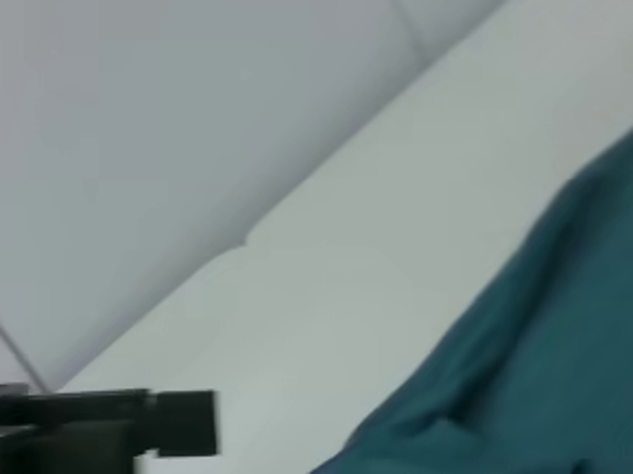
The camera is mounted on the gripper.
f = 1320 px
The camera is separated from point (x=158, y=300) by 89 centimetres.
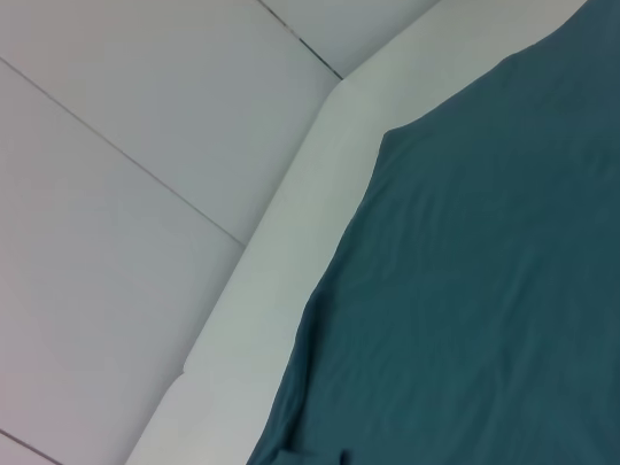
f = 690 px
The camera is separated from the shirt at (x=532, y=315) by 40 centimetres.
